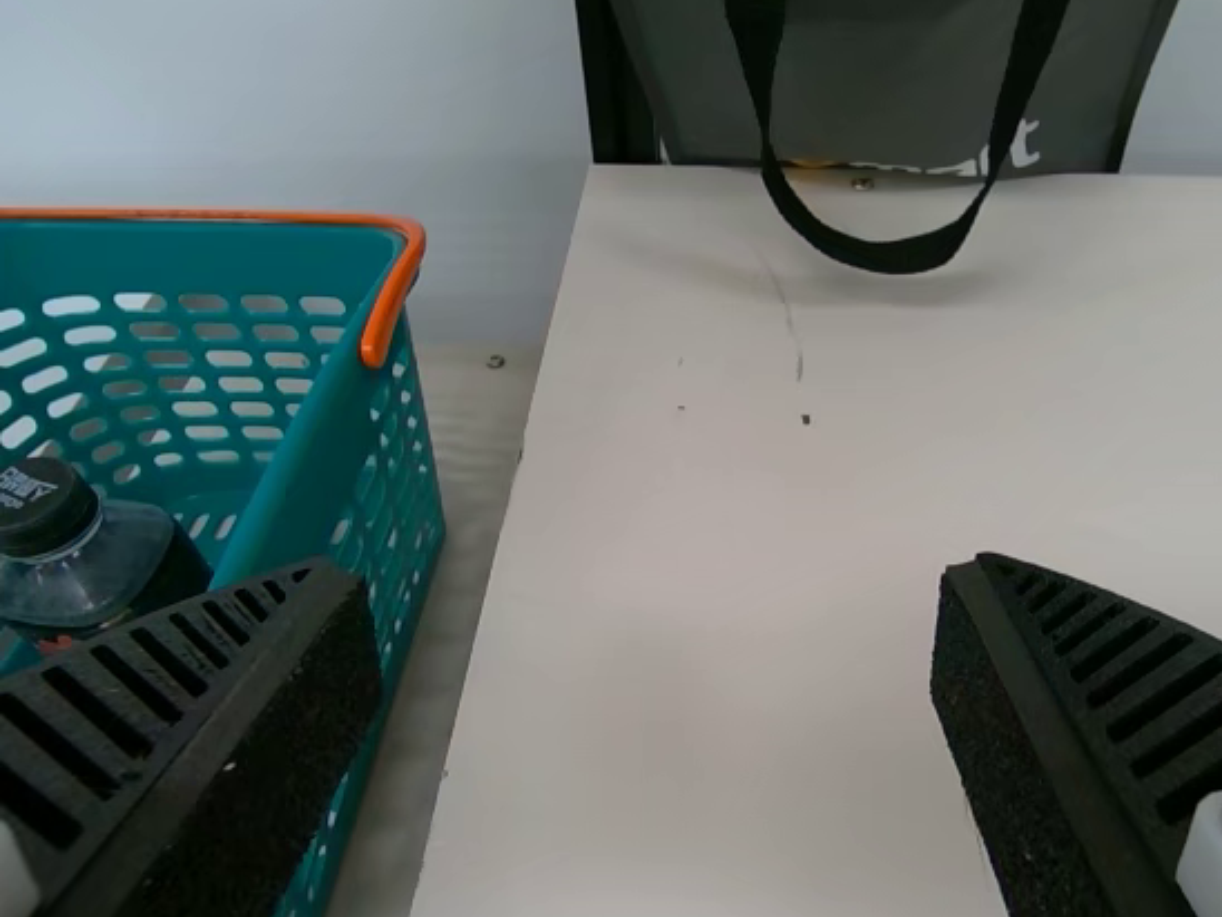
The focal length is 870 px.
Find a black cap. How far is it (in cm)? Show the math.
Position in the image: (47, 500)
Edges: (50, 458), (50, 552)
Apparent span = 552 - 458 = 94 px
Physical span ≈ 3.9 cm
Distance from the camera = focal length × physical span / apparent span = 870 × 3.9 / 94 = 36.1 cm
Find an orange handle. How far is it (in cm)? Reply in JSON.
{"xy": [398, 282], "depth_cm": 36.4}
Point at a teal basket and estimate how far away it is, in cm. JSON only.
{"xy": [190, 360], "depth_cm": 49.9}
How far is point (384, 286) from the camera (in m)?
0.36
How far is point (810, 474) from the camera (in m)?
0.38
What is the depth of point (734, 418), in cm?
40.4
